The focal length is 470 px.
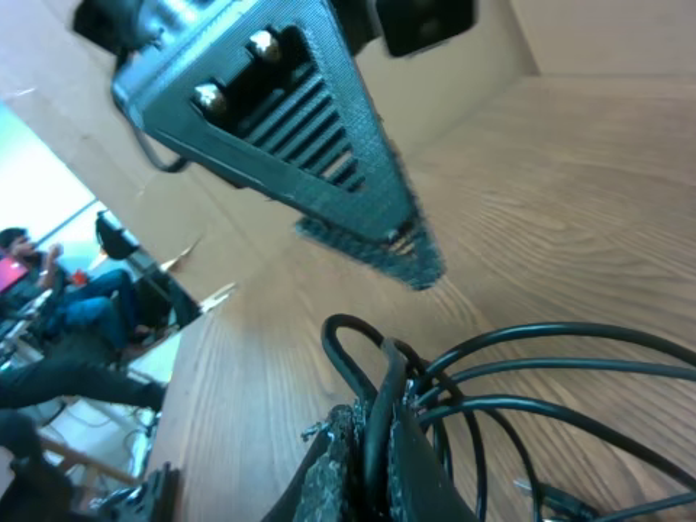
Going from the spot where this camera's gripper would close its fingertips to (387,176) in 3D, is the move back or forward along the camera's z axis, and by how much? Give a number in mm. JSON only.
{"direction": "forward", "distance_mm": 32}

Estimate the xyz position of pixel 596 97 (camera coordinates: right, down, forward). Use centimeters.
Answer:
(34.1, -22.4, 61.5)

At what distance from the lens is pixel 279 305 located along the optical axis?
0.728 meters

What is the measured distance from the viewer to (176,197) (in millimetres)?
843

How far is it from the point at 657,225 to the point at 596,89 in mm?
348

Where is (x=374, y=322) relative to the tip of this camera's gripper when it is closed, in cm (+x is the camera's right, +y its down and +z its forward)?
(2.4, 3.4, 43.2)

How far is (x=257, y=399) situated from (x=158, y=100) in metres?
0.474

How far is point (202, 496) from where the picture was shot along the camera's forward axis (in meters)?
0.479

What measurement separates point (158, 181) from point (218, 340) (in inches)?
11.43

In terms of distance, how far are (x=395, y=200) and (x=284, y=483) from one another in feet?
1.206

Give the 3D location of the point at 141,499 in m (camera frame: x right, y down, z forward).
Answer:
(-0.211, 0.245, 0.499)

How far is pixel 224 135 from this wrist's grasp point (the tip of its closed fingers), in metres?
0.089

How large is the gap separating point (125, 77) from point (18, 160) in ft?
12.401

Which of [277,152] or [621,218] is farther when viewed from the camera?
[621,218]

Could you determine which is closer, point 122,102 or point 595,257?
point 122,102

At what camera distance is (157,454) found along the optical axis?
60.8 cm

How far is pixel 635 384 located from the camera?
0.285m

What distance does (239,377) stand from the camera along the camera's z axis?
62.7cm

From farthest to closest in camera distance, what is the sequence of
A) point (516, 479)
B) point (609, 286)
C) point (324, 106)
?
point (609, 286) > point (516, 479) > point (324, 106)

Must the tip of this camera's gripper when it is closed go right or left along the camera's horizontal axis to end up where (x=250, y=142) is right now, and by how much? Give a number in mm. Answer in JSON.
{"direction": "left", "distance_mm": 34}

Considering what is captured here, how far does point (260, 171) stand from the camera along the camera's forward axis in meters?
0.131

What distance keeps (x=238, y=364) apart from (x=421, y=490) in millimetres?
632

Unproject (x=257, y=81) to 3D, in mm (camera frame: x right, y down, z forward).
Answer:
(-25, -50, 134)

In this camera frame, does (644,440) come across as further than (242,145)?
Yes

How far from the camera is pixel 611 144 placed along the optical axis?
50.7cm

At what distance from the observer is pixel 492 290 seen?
443 millimetres

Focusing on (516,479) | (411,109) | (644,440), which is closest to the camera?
(644,440)
